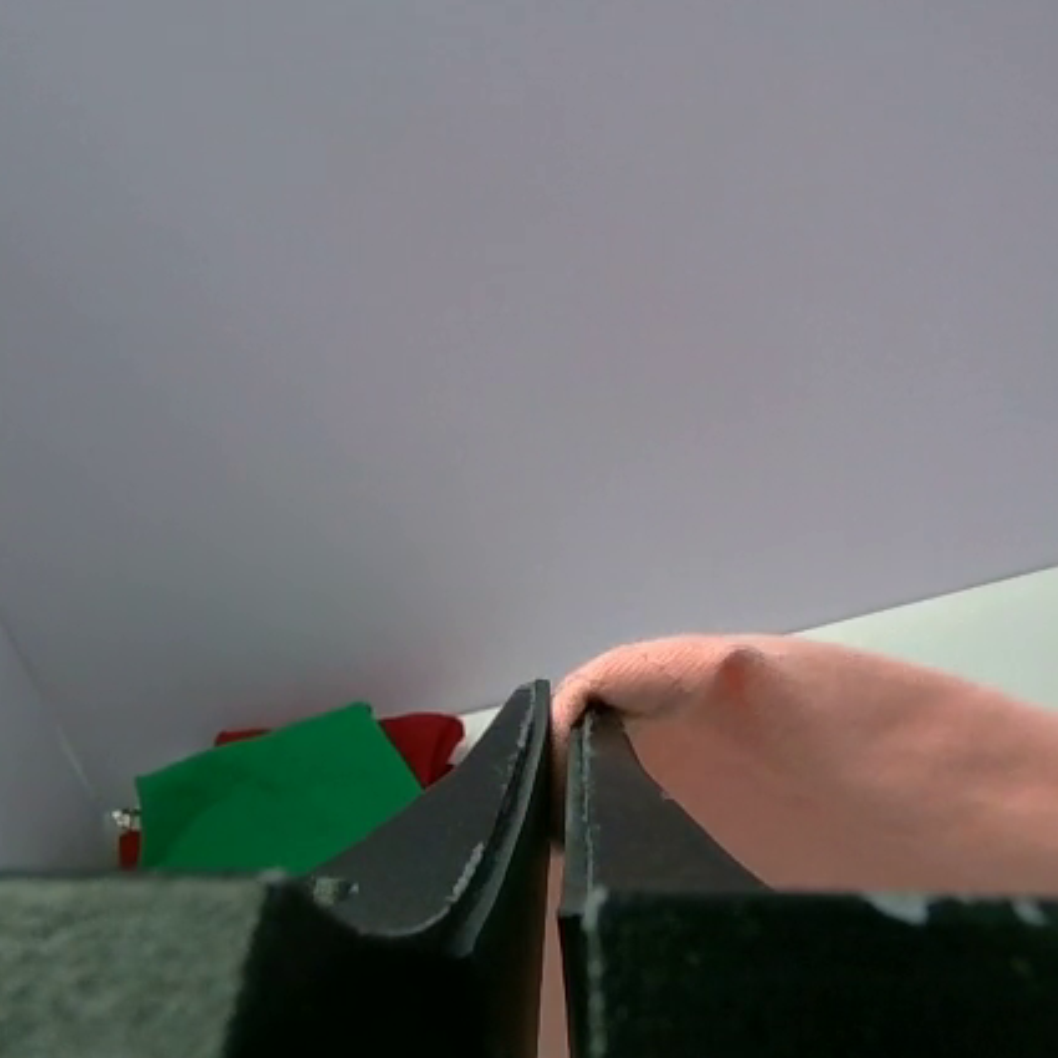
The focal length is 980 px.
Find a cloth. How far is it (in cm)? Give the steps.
Location: (282, 800)
Edge pixels: (142, 846), (403, 764)
Size in pixels = √((403 - 142)² + (846 - 764)²) = 274 px
True size ≈ 20.0 cm
Distance from the camera = focal length × true size / size in pixels = 980 × 20.0 / 274 = 71.5 cm
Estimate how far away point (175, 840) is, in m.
0.725
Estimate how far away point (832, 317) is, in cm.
77.2
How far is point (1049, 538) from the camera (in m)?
0.958
